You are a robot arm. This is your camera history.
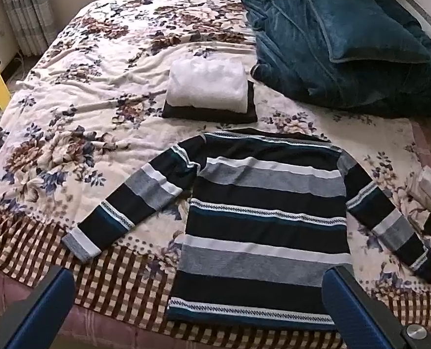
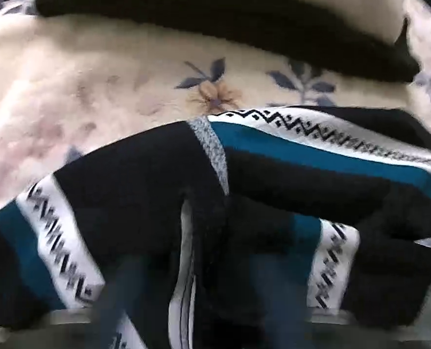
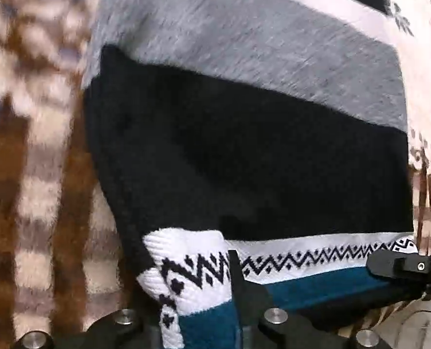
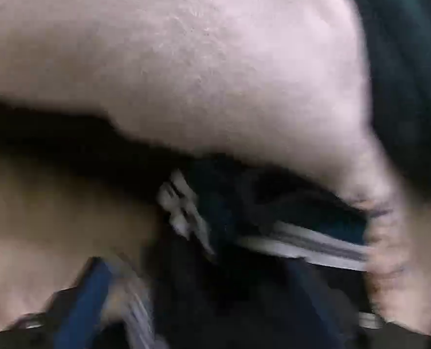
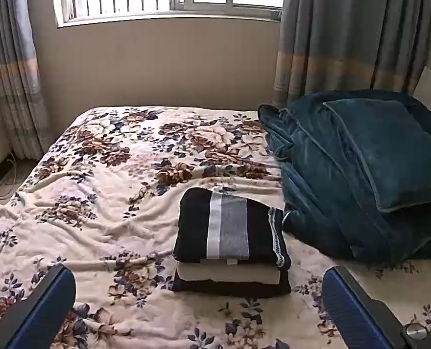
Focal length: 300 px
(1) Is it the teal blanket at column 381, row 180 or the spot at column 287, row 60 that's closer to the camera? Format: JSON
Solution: {"result": "teal blanket at column 381, row 180"}
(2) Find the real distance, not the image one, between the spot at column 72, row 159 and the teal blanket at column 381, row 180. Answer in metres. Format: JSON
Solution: {"result_m": 1.208}
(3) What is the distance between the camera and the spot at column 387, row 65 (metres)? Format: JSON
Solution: {"result_m": 1.381}
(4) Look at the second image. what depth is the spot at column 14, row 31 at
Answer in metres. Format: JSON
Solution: {"result_m": 0.163}
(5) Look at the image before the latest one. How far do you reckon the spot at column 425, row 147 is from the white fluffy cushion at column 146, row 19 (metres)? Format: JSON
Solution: {"result_m": 0.433}
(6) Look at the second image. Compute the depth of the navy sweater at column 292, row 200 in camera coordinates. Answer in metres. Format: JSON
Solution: {"result_m": 0.136}
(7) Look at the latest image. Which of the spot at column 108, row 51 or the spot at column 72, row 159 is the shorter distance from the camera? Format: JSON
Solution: {"result": "spot at column 72, row 159"}
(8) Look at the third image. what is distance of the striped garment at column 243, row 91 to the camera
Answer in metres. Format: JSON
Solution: {"result_m": 0.131}
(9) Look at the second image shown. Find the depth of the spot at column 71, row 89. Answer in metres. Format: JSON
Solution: {"result_m": 0.157}
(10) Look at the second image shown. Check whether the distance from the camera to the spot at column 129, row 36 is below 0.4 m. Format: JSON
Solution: {"result": true}
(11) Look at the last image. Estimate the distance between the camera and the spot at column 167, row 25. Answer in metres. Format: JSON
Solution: {"result_m": 1.571}
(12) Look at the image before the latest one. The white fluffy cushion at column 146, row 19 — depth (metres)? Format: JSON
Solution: {"result_m": 0.104}
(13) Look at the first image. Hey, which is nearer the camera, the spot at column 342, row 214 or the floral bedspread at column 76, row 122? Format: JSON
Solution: {"result": "spot at column 342, row 214"}
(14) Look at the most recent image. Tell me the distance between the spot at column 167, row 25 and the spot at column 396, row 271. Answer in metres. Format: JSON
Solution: {"result_m": 1.646}
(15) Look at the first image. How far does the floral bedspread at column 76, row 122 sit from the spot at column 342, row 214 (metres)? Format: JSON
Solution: {"result_m": 0.882}
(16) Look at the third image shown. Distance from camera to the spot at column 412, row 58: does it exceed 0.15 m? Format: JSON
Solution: {"result": true}
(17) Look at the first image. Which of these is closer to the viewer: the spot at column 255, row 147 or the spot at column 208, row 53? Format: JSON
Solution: {"result": "spot at column 255, row 147"}
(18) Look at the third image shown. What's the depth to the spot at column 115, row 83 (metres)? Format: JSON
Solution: {"result_m": 0.102}
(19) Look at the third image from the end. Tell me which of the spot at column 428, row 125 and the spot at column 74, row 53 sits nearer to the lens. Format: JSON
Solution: {"result": "spot at column 74, row 53"}
